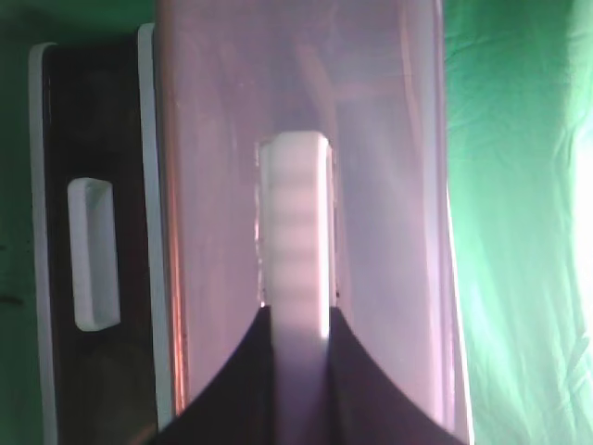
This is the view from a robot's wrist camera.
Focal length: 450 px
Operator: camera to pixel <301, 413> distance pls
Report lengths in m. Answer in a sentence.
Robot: Judging by eye, pixel <301, 413> is 0.094 metres from the camera.
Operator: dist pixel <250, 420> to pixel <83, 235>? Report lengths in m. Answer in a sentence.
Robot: A straight line from pixel <250, 420> to pixel <83, 235> would be 0.282 metres long.
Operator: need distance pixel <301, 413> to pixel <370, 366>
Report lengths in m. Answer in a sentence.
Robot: The distance from pixel <301, 413> to pixel <370, 366> is 0.019 metres.
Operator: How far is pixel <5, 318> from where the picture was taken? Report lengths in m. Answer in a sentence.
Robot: Measured from the camera, pixel <5, 318> is 0.321 metres away.
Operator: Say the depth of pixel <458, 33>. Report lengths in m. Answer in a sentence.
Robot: The distance between the lens and pixel <458, 33> is 0.491 metres.
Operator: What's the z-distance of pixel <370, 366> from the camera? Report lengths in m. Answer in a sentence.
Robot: The estimated depth of pixel <370, 366> from the camera is 0.087 metres.
